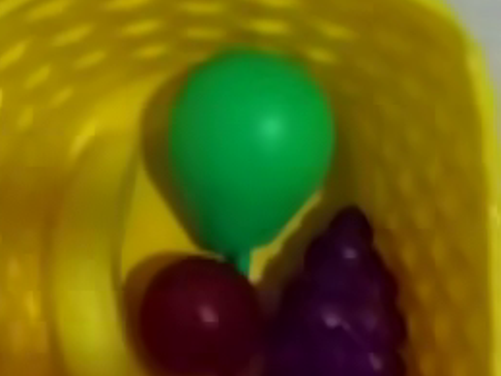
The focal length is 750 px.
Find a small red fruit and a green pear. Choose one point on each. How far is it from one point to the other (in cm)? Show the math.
Small red fruit: at (198, 316), depth ~ 28.4 cm
Green pear: at (250, 144), depth ~ 27.3 cm
Offset in the image plane ~ 6.7 cm
Depth offset = 28.4 - 27.3 = 1.1 cm
Straight-line distance = sqrt(offset in the image plane**2 + depth offset**2) = sqrt(6.7**2 + 1.1**2) = 6.8 cm
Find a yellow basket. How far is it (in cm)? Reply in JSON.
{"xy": [463, 245], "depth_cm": 24.4}
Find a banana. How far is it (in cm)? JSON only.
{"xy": [97, 373], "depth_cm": 30.0}
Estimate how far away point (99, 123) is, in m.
0.30
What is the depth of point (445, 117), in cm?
24.3
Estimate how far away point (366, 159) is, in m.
0.29
